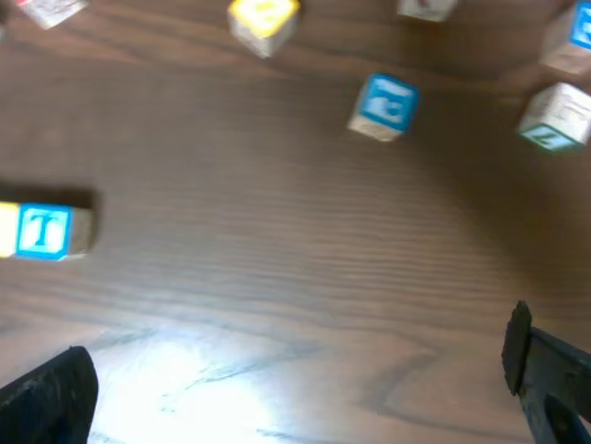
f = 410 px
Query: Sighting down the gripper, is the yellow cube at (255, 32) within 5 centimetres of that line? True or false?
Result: False
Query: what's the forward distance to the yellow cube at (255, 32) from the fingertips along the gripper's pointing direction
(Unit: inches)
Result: 8.2 inches
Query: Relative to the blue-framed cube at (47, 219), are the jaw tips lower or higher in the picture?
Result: Lower
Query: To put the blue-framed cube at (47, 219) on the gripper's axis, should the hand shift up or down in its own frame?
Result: Down
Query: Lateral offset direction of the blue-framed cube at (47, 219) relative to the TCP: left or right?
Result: Left
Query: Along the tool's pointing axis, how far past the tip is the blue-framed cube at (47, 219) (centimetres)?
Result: 14.4 centimetres
